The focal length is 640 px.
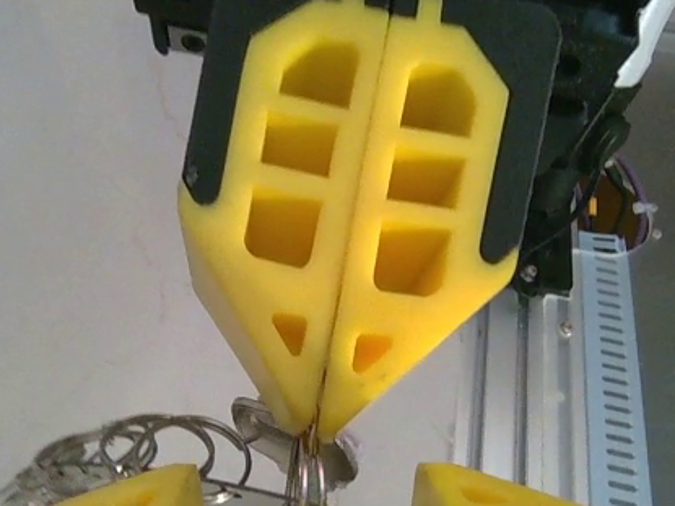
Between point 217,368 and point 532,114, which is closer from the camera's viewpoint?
point 532,114

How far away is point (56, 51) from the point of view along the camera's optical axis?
0.629 meters

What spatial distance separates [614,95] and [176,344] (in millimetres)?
340

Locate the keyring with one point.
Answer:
(304,492)

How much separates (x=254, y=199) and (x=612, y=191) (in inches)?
21.45

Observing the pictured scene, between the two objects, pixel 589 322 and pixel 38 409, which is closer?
pixel 38 409

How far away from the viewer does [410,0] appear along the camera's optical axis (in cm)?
9.5

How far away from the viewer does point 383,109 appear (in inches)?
3.68

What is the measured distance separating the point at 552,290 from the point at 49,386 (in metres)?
0.374

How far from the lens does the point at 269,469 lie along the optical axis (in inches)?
15.98

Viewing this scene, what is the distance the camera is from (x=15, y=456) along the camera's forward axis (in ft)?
1.293

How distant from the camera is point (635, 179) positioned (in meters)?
0.574

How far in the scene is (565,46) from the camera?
0.129 m

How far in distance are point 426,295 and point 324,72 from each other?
37 mm

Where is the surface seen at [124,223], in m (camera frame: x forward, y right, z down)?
(0.511, -0.173, -0.024)

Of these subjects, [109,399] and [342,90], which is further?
[109,399]

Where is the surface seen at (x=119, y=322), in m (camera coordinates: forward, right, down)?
(0.457, -0.159, 0.051)

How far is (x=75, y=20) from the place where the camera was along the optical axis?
0.659 metres
